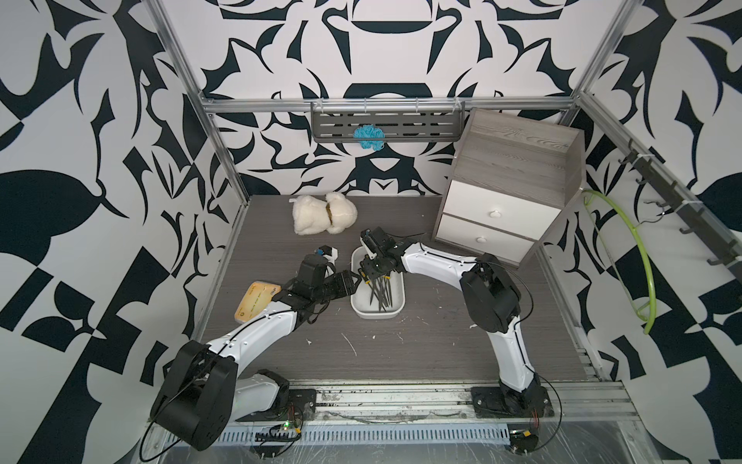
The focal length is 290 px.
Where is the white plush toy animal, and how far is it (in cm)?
(311, 215), 101.0 cm
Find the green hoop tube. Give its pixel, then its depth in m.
(589, 191), 0.873 m
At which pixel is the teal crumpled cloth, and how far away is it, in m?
(365, 131), 0.923 m
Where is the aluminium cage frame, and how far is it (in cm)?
(207, 105), 92.6 cm
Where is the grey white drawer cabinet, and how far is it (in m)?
(510, 181), 0.832 m
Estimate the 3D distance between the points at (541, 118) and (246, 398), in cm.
115.3
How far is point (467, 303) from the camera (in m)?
0.572
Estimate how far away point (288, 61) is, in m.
0.850
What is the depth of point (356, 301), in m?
0.933
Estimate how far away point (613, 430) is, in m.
0.728
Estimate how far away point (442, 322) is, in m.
0.897
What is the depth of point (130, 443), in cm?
69.8
